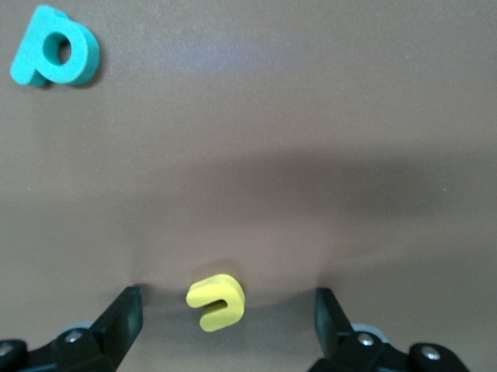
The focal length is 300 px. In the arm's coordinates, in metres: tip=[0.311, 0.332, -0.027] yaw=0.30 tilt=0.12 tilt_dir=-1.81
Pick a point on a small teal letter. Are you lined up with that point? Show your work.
Small teal letter: at (36, 63)
Spot straight below the gripper: (230, 296)
Error right in the picture ≈ -0.069 m
Error up in the picture ≈ 0.116 m
Picture right, in the arm's axes = (cos(yaw), sin(yaw)) = (cos(0.30), sin(0.30)) = (0.955, 0.296)
Picture up, in the arm's axes = (-sin(yaw), cos(yaw)) = (-0.296, 0.955)
Move = error right × picture right + error up × picture up = -0.069 × (0.955, 0.296) + 0.116 × (-0.296, 0.955) = (-0.100, 0.090) m
Target = tip + move = (0.311, 0.332) + (-0.100, 0.090) = (0.211, 0.422) m
Distance to move = √((-0.100)² + 0.090²) = 0.135 m
Lined up (within 0.02 m)? 0.135 ≥ 0.02, so no
